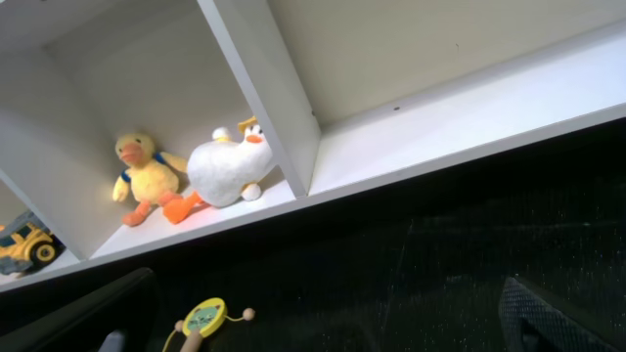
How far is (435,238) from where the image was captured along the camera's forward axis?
0.329m

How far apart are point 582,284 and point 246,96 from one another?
0.979ft

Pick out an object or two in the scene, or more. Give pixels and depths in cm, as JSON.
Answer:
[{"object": "rattle", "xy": [203, 318], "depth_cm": 34.2}]

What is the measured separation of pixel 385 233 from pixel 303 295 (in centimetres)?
11.5

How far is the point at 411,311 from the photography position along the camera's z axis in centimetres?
27.0

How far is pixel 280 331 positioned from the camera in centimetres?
30.6

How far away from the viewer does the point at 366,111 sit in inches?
18.29

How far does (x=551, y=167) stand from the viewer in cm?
35.0

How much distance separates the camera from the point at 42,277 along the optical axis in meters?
0.439

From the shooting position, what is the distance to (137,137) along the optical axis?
450 mm

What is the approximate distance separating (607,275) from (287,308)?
0.266 meters

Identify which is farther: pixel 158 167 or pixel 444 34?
pixel 158 167

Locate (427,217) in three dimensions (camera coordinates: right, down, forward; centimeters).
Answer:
(13.1, 4.3, 36.0)

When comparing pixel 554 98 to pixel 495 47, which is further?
pixel 495 47

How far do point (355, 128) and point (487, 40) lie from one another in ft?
0.662

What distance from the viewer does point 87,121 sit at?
18.38 inches

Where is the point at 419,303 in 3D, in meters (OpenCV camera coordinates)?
(0.092, 0.107, 0.273)

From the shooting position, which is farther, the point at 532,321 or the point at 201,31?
the point at 201,31
